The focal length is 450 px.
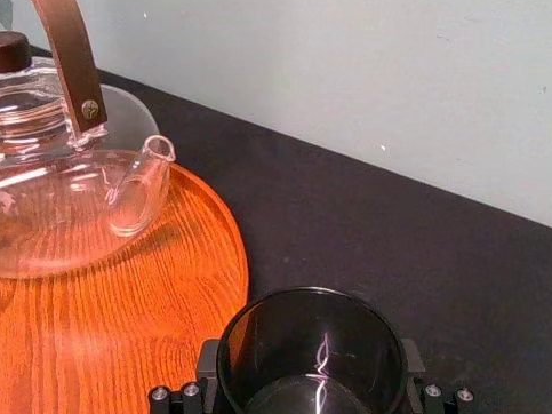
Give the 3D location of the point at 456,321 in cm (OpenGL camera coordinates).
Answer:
(10.1, -6.4, -24.5)

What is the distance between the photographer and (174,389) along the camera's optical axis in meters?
0.212

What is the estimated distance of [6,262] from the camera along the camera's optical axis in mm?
257

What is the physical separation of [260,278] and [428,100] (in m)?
0.185

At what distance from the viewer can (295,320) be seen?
0.193 metres

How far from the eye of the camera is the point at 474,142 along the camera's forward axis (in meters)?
0.327

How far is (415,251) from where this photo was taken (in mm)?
295

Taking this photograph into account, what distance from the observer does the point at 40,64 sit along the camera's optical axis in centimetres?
27.1

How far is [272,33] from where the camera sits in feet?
1.311

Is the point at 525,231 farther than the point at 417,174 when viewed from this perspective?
No

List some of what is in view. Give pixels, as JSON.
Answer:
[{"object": "dark glass", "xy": [314, 368]}]

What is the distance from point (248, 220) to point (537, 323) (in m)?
0.194

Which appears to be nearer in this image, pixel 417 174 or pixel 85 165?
pixel 85 165

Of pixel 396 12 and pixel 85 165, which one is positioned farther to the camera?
pixel 396 12

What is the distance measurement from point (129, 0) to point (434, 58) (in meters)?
0.352

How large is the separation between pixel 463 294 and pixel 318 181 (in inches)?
5.90

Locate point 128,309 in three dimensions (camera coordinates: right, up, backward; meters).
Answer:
(-0.083, -0.058, -0.255)

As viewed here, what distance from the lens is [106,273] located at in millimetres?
279
